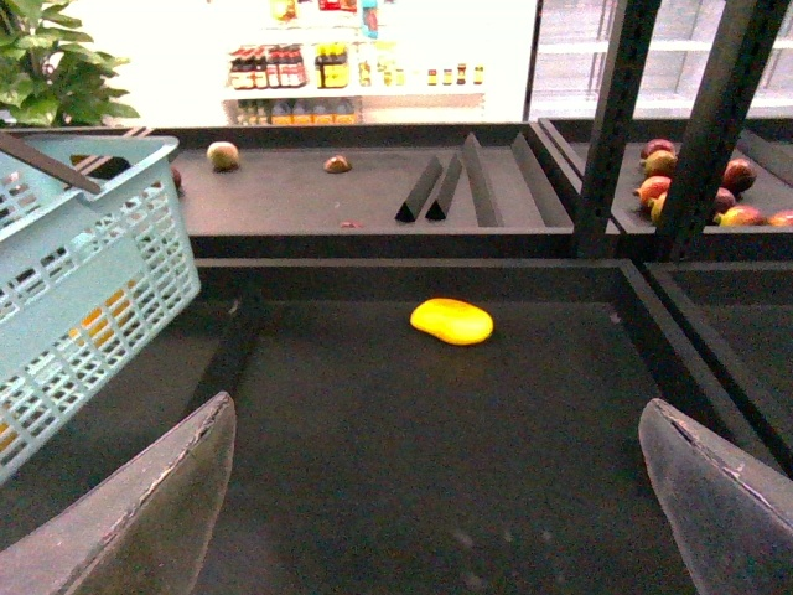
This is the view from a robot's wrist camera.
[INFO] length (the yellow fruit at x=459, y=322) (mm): 117
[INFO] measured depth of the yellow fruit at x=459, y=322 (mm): 731
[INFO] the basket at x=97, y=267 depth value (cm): 45
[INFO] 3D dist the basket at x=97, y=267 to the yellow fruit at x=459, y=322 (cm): 47
